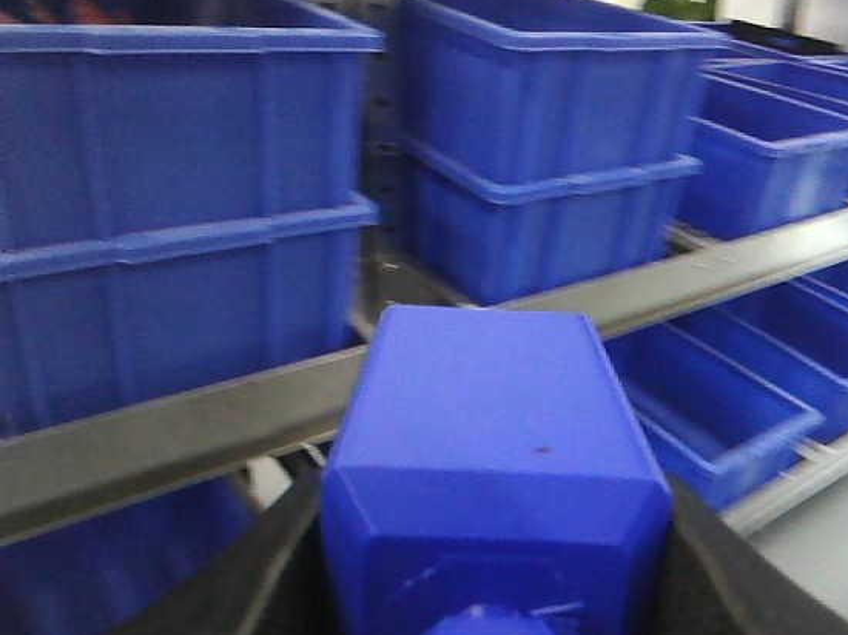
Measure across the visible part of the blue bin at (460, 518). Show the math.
True span: about 4.4 cm
Endpoints: (323, 518), (668, 518)
Apparent span = 668 - 323 = 345 px
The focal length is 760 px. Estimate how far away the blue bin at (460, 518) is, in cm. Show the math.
Depth = focal length * true span / apparent span = 760 * 4.4 / 345 = 9.7 cm
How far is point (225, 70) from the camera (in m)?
0.625
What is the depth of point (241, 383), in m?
0.643
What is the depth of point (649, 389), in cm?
138.9
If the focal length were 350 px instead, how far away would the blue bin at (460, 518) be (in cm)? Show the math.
Depth = focal length * true span / apparent span = 350 * 4.4 / 345 = 4.5 cm
